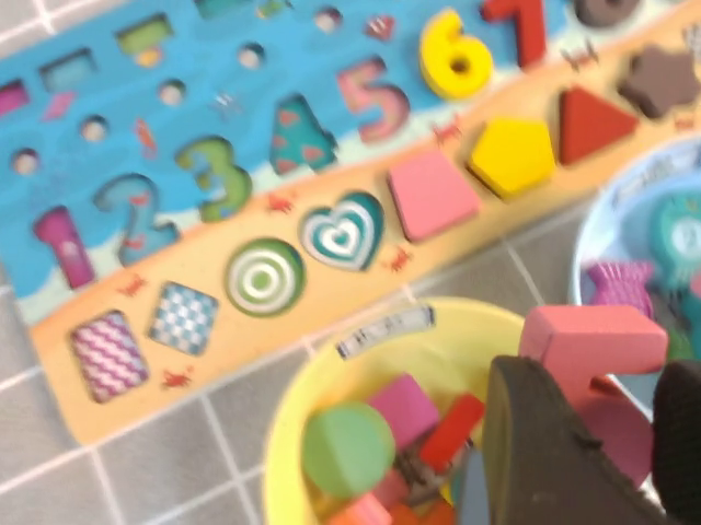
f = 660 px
depth to point column 452, row 429: 10 inches
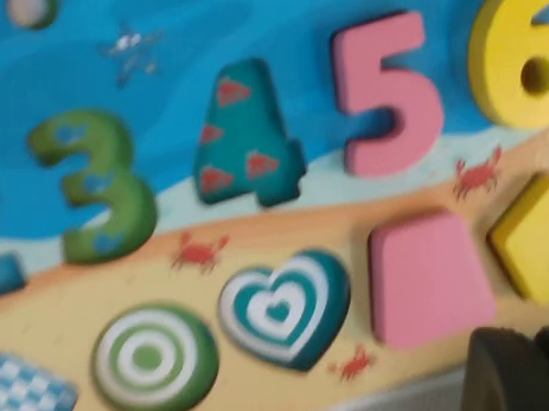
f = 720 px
depth to point column 146, row 84: 7 inches
